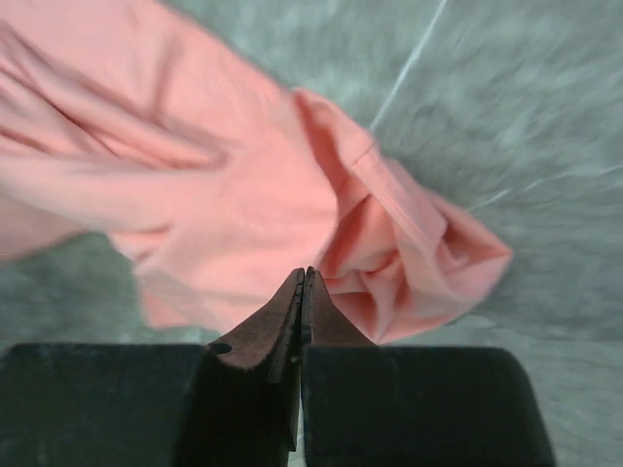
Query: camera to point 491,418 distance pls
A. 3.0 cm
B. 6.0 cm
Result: A. 3.0 cm
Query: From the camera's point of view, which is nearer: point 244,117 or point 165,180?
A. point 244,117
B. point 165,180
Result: B. point 165,180
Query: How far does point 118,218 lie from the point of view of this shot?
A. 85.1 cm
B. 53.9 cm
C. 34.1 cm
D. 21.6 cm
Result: D. 21.6 cm
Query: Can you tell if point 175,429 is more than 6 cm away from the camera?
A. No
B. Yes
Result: A. No
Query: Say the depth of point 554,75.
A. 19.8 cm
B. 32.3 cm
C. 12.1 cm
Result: A. 19.8 cm
